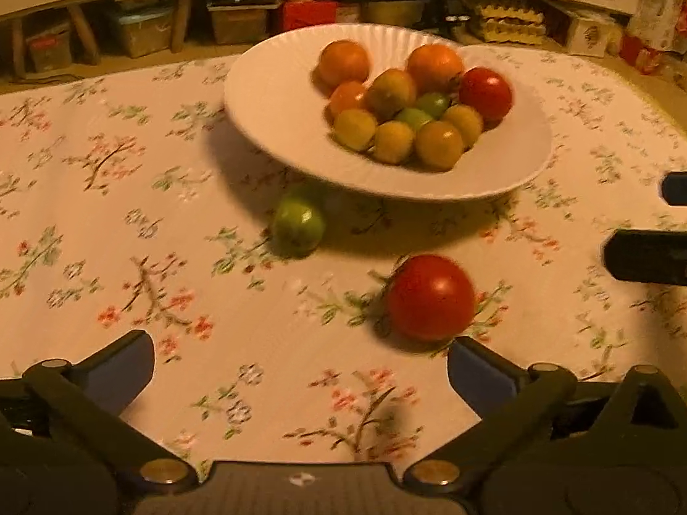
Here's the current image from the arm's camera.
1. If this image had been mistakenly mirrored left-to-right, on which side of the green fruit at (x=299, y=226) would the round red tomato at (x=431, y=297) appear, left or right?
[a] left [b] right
a
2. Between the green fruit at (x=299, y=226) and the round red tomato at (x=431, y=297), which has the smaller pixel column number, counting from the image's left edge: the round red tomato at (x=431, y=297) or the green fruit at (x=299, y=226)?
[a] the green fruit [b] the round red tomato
a
